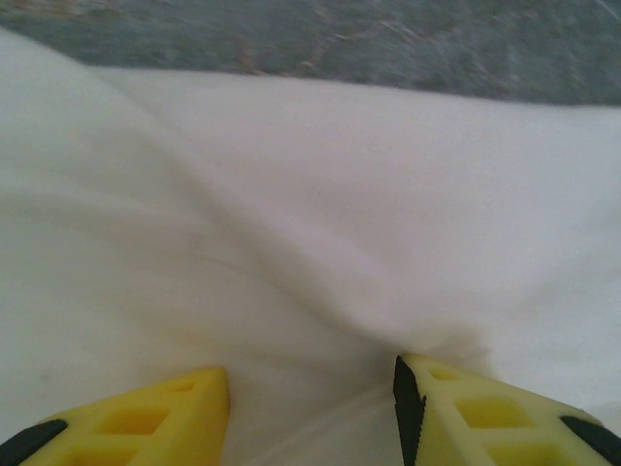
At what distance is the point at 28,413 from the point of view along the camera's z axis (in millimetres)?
95

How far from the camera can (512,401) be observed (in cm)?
6.8

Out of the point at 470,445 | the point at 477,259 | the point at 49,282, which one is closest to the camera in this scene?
the point at 470,445

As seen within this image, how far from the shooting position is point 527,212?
116mm

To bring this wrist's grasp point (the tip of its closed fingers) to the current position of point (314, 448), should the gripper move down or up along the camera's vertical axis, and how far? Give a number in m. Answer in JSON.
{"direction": "down", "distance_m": 0.025}

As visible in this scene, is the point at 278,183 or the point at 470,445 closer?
the point at 470,445

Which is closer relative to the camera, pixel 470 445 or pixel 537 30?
pixel 470 445

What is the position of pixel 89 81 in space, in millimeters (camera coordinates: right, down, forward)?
(-52, -37, 91)

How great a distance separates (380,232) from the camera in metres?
0.108

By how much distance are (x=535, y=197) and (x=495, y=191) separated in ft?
0.046

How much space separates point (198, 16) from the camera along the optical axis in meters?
0.094

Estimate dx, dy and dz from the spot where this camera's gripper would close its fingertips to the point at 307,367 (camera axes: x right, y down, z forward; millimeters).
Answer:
(-1, 3, 14)

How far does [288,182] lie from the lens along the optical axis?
0.102m

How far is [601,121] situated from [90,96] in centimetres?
14.6

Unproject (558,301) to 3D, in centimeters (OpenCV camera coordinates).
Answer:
(8.0, 2.1, 11.9)

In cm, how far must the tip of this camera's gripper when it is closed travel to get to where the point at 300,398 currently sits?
1.8

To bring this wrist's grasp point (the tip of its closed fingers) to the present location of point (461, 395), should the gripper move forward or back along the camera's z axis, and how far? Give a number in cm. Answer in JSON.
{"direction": "back", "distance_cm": 2.3}

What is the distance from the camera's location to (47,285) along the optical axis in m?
0.093

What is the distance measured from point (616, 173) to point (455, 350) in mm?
77

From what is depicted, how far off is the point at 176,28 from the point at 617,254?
0.147 meters

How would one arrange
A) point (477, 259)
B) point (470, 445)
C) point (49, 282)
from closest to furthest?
point (470, 445), point (49, 282), point (477, 259)

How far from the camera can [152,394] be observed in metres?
0.074

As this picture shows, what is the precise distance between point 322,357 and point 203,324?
0.034 m

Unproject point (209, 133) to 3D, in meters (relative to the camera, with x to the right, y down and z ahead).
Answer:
(-0.025, -0.026, 0.097)

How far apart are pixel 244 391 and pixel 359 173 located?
0.068 metres

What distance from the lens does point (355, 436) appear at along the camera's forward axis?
108mm

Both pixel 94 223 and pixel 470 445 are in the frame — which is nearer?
pixel 470 445
